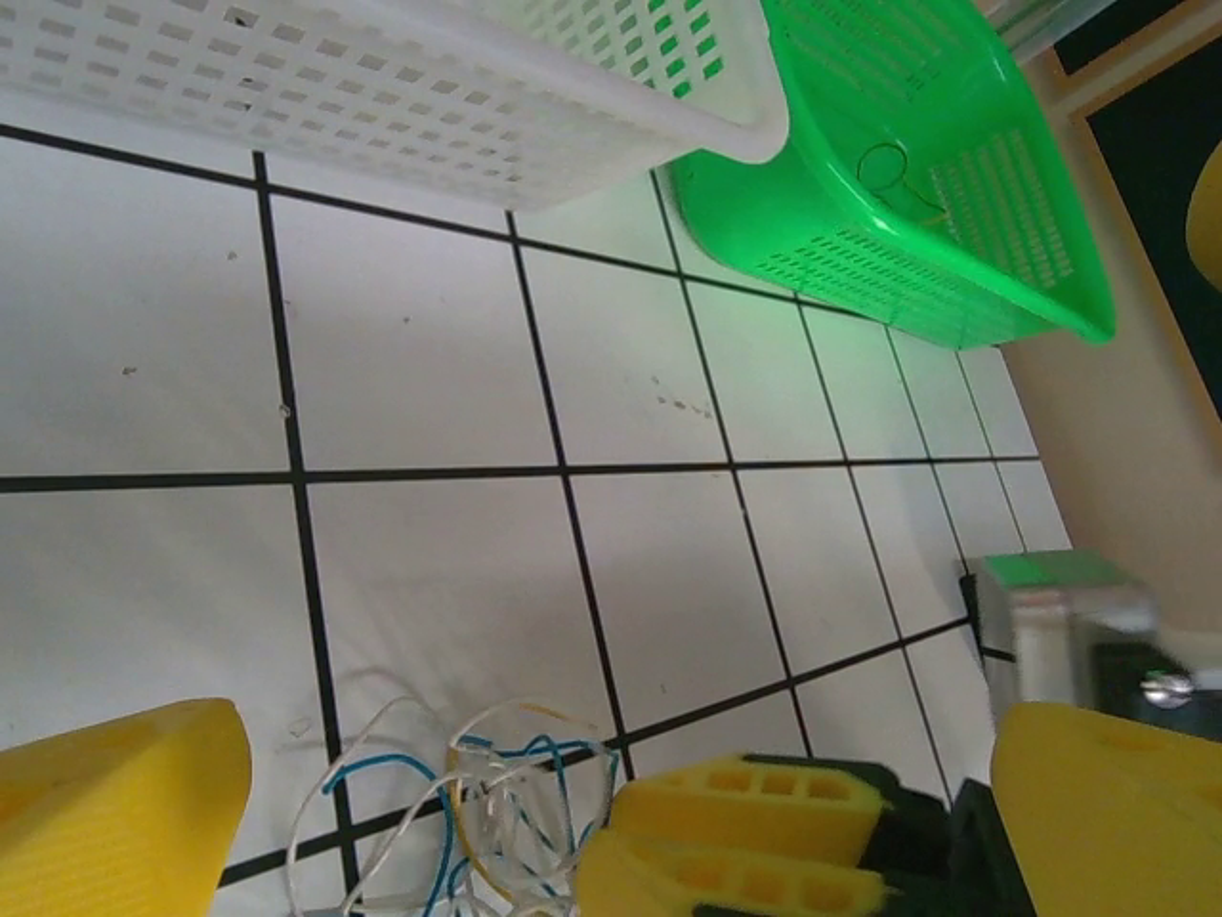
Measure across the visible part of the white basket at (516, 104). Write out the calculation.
Real span ≈ 21.3 cm
Opposite edges: (100, 104), (783, 104)
Apparent span = 783 - 100 = 683 px
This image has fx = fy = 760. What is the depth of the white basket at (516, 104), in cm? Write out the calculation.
Depth = focal length * real span / apparent span = 760 * 21.3 / 683 = 23.7 cm
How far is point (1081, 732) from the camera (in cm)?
8.0
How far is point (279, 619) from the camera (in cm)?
20.7
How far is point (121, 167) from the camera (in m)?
0.22
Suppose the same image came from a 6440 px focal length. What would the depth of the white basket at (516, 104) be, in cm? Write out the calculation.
Depth = focal length * real span / apparent span = 6440 * 21.3 / 683 = 200.8 cm
